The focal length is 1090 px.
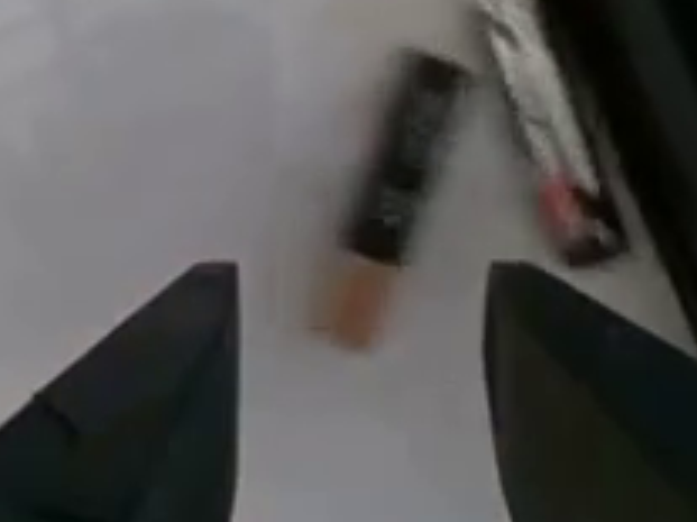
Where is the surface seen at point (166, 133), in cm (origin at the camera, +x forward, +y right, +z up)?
(15.6, -2.7, 1.9)

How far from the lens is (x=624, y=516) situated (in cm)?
8.1

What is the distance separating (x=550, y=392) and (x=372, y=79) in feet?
0.26

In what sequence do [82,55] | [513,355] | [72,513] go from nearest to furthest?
1. [72,513]
2. [513,355]
3. [82,55]

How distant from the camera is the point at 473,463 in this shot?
0.17 m

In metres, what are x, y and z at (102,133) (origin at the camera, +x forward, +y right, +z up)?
(0.155, -0.036, 0.019)

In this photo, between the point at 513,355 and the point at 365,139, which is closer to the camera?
the point at 513,355

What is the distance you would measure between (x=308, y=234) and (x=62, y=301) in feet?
0.12

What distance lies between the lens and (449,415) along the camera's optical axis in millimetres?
169

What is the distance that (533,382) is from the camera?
0.10 m

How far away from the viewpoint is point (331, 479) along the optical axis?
16.8 centimetres

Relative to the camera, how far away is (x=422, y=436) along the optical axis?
169mm

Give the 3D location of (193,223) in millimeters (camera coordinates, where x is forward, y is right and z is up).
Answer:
(159, -23, 6)

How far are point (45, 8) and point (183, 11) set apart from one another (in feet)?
0.07

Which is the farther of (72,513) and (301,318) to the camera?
(301,318)

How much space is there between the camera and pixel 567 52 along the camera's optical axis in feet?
0.52

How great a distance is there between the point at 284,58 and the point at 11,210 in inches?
1.77

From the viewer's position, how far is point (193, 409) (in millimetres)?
77

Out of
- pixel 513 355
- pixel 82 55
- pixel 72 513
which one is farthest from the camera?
pixel 82 55

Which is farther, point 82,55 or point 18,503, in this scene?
point 82,55

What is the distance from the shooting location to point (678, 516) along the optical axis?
72mm

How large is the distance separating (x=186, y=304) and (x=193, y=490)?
17 mm

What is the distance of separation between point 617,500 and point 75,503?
0.04 metres
